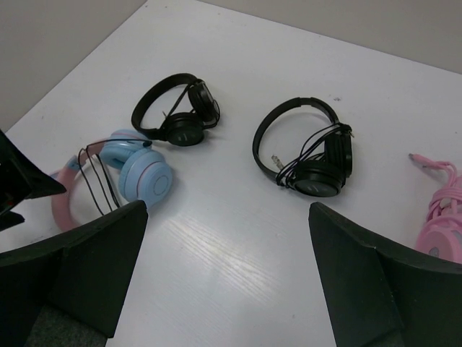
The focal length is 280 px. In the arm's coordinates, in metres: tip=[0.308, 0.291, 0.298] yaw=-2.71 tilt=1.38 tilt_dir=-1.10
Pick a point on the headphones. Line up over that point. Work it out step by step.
Headphones: at (316, 175)
Where the gripper would land: (268, 283)
Offset right in the image ~ 0.074 m
Offset up in the image ~ 0.125 m
Image right, in the arm's axes = (cos(yaw), sin(yaw)) = (cos(-2.71), sin(-2.71)) = (-0.908, -0.418)
Image up, in the arm's axes = (-sin(yaw), cos(yaw)) = (0.418, -0.908)
Move = offset right * image right + offset up * image up = 0.074 * (-0.908, -0.418) + 0.125 * (0.418, -0.908) = (-0.015, -0.144) m
New position = tip + move = (0.308, 0.291) + (-0.015, -0.144) = (0.293, 0.147) m
Length of the move = sqrt((-0.015)**2 + (-0.144)**2) = 0.145 m
Lined up already (within 0.02 m)? 0.145 >= 0.02, so no
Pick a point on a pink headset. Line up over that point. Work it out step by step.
Pink headset: at (440, 238)
Where the gripper would land: (268, 283)
Offset right in the image ~ 0.198 m
Offset up in the image ~ 0.034 m
Image right, in the arm's axes = (cos(yaw), sin(yaw)) = (cos(-2.71), sin(-2.71)) = (-0.908, -0.418)
Image up, in the arm's axes = (-sin(yaw), cos(yaw)) = (0.418, -0.908)
Move = offset right * image right + offset up * image up = 0.198 * (-0.908, -0.418) + 0.034 * (0.418, -0.908) = (-0.166, -0.114) m
New position = tip + move = (0.308, 0.291) + (-0.166, -0.114) = (0.142, 0.177) m
Length of the move = sqrt((-0.166)**2 + (-0.114)**2) = 0.201 m
Lined up already (within 0.02 m)? 0.201 >= 0.02, so no
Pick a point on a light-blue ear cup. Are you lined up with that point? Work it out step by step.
Light-blue ear cup: at (145, 180)
Where the gripper would land: (268, 283)
Offset right in the image ~ -0.169 m
Offset up in the image ~ 0.134 m
Image right, in the arm's axes = (cos(yaw), sin(yaw)) = (cos(-2.71), sin(-2.71)) = (-0.908, -0.418)
Image up, in the arm's axes = (-sin(yaw), cos(yaw)) = (0.418, -0.908)
Move = offset right * image right + offset up * image up = -0.169 * (-0.908, -0.418) + 0.134 * (0.418, -0.908) = (0.209, -0.051) m
New position = tip + move = (0.308, 0.291) + (0.209, -0.051) = (0.517, 0.240) m
Length of the move = sqrt(0.209**2 + (-0.051)**2) = 0.215 m
Lined up (within 0.02 m)? 0.215 >= 0.02, so no
